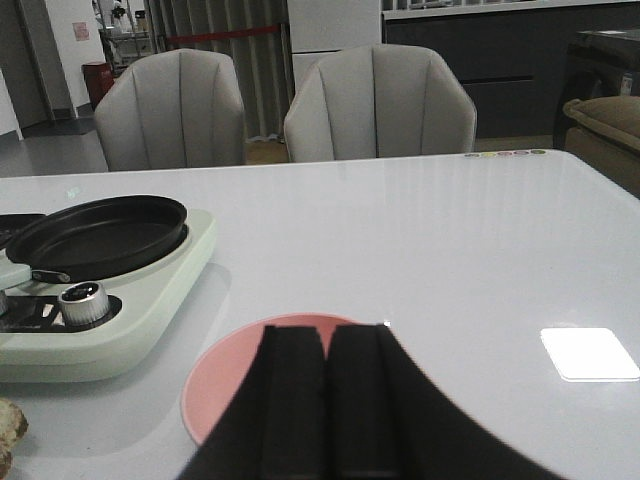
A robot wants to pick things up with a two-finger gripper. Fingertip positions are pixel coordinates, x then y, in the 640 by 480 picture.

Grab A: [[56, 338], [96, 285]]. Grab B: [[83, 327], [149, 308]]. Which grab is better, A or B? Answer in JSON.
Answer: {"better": "A", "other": "misses"}

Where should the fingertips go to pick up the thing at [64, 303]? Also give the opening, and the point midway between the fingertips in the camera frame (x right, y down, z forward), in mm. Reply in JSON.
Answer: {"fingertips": [[46, 320], [123, 297]], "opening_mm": 55, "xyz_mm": [-178, 62, 384]}

